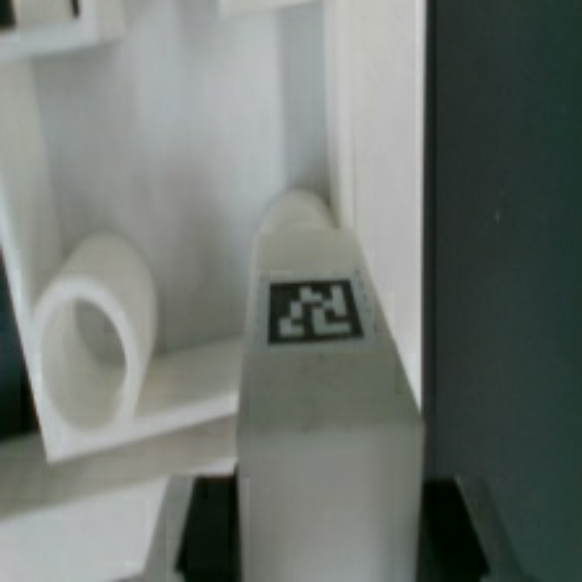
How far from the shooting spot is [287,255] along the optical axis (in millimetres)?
103

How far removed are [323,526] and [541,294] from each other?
14.2 centimetres

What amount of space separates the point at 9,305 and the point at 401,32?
145mm

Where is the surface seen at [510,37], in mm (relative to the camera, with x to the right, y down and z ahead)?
(78, -51, 149)

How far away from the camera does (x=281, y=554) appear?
0.072 metres

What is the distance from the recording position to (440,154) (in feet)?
0.508

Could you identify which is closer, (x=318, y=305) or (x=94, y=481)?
(x=318, y=305)

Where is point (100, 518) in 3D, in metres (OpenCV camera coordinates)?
(-0.066, 0.044, 0.140)

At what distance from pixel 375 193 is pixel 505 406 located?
0.099m

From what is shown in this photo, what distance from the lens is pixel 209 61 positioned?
138mm

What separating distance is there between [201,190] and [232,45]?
30 mm

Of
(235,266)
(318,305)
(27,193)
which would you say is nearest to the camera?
(318,305)

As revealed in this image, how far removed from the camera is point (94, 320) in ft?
0.496

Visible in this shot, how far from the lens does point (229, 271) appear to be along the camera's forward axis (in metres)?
0.154

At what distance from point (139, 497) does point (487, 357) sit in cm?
14.1

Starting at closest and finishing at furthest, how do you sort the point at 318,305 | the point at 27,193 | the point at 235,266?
the point at 318,305, the point at 27,193, the point at 235,266

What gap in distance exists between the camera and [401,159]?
0.123m

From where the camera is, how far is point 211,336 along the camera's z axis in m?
0.158

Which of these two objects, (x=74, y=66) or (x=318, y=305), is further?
(x=74, y=66)

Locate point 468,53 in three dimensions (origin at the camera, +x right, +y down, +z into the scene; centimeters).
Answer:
(6.3, -4.7, 14.8)

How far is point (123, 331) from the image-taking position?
0.128 metres

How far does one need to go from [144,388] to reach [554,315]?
16.6cm
